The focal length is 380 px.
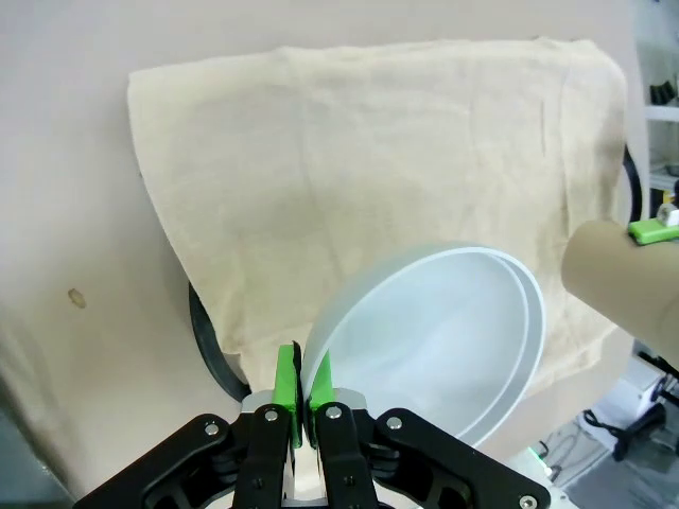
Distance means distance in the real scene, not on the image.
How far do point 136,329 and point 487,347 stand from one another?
222 mm

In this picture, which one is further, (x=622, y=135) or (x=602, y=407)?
(x=602, y=407)

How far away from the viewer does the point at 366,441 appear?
0.101 m

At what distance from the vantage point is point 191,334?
254 millimetres

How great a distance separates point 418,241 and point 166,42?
0.709 ft

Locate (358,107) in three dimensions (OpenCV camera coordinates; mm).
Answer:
(17, -95, 224)

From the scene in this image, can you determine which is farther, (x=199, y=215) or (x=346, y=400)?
(x=199, y=215)

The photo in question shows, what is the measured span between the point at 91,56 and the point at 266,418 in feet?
0.763

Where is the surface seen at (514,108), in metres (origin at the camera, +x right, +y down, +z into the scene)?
(0.140, -0.118, 0.257)

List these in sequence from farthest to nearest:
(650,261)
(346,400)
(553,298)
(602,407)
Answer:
1. (602,407)
2. (553,298)
3. (650,261)
4. (346,400)

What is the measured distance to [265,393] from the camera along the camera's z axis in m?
0.124

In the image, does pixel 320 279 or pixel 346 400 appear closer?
pixel 346 400

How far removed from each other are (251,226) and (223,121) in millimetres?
64

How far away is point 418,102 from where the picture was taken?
0.234 metres

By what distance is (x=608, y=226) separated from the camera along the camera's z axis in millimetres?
225

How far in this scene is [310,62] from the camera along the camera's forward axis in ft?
0.690

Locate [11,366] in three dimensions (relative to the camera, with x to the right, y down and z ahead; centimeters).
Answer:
(-25.2, 8.2, 22.0)

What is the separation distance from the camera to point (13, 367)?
0.723 feet

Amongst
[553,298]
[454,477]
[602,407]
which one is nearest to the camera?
[454,477]

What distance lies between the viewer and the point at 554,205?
297 millimetres

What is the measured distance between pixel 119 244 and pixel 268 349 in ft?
0.398

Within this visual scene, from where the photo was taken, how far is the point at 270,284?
242 millimetres

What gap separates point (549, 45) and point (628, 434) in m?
2.003
